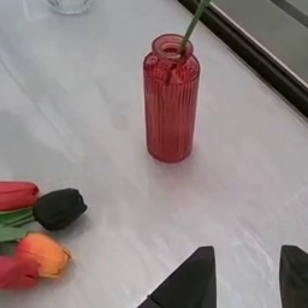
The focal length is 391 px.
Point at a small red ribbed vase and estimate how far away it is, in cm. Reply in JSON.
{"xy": [170, 98], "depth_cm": 35.6}
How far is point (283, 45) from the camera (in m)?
2.019
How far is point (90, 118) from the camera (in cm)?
46.2
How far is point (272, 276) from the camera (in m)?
0.374
